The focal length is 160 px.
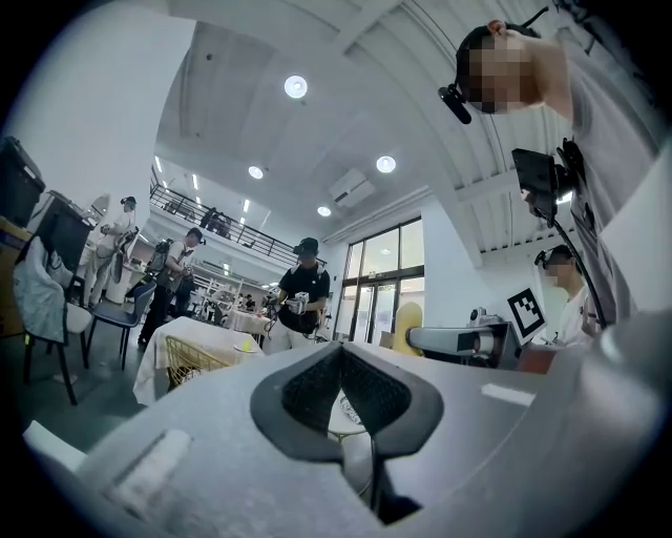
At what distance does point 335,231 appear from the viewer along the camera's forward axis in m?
6.615

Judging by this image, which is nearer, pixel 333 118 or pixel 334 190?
pixel 333 118

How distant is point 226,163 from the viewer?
4538 millimetres

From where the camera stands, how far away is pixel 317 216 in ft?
21.705

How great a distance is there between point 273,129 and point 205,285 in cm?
536.6

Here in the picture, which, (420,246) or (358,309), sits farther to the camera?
(358,309)

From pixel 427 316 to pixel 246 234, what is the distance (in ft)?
21.373

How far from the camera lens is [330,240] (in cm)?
673.6

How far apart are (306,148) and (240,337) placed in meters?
5.171

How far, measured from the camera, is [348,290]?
19.363 ft

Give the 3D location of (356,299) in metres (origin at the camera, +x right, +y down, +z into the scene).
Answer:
(0.643, 1.194, 5.431)

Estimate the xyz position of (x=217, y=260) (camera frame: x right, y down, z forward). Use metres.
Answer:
(-4.272, -0.205, 4.859)

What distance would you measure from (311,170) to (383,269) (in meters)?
4.087

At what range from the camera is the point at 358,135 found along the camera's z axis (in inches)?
141.46

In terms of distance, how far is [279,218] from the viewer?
20.841 ft

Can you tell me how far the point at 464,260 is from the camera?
288.8 cm

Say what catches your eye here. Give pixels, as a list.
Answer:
- soap [408,324]

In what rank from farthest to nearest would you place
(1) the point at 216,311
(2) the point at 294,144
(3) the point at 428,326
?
(2) the point at 294,144, (3) the point at 428,326, (1) the point at 216,311
